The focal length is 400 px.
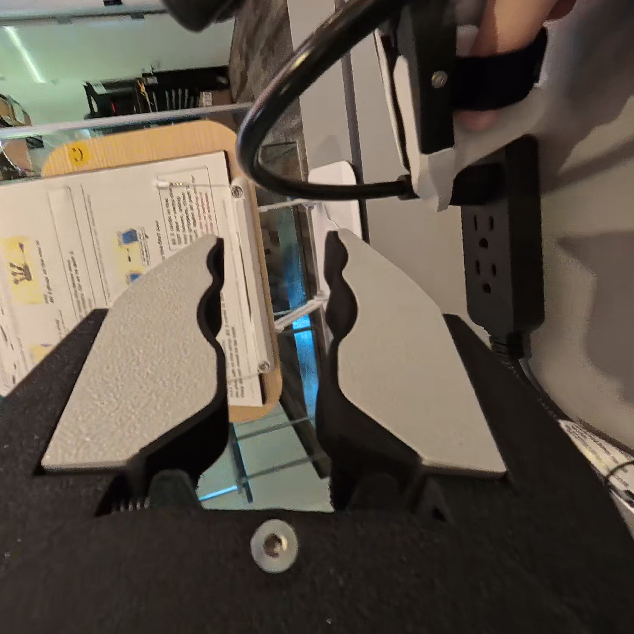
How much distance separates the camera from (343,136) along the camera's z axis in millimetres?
445

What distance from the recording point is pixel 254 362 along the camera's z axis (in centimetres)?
45.6

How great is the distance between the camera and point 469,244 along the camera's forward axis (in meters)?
0.268

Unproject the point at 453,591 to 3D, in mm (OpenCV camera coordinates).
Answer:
(15, 30, 52)

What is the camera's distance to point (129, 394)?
0.072 metres

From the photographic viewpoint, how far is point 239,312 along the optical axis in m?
0.439

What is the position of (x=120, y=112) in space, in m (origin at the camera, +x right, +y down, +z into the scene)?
(-2.416, -2.522, 4.385)

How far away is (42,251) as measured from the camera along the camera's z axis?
0.424 m

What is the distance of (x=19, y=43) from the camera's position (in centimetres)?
316.8

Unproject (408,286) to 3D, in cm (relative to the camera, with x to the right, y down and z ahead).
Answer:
(2.2, -0.9, 10.5)

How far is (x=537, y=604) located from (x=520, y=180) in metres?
0.226

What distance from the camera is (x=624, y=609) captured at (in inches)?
2.25

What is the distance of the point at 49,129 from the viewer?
10.095 feet
